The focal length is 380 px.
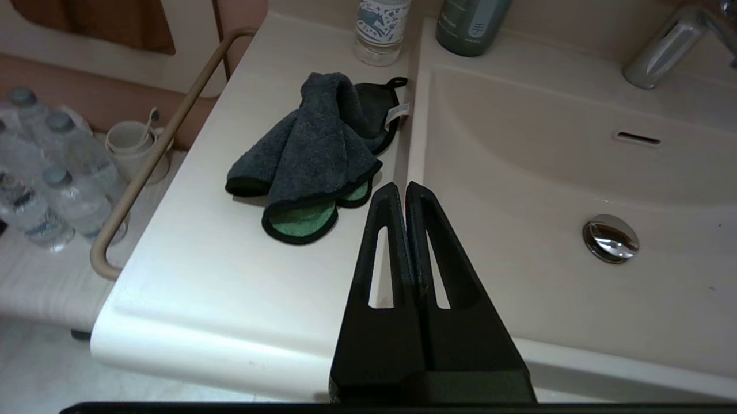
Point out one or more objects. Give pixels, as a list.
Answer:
- rail (155, 161)

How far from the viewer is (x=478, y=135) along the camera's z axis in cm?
50.4

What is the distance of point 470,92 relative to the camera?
19.18 inches

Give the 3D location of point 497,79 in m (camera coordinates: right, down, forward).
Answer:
(0.163, -0.170, 0.476)

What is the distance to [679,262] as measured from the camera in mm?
439

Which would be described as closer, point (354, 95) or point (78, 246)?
point (354, 95)

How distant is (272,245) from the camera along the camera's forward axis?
34.6 cm

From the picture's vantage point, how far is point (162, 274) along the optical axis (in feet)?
1.021

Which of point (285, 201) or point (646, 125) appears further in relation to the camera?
point (646, 125)

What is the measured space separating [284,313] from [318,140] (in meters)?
0.155

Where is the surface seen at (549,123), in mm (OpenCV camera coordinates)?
(236, -117, 490)

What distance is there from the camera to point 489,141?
0.503 metres

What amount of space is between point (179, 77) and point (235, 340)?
2.009 feet

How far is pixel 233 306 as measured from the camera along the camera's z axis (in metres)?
0.306

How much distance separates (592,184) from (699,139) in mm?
138

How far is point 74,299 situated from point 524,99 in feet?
2.754

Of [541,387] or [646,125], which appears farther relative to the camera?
[646,125]

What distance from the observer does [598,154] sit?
0.493 meters
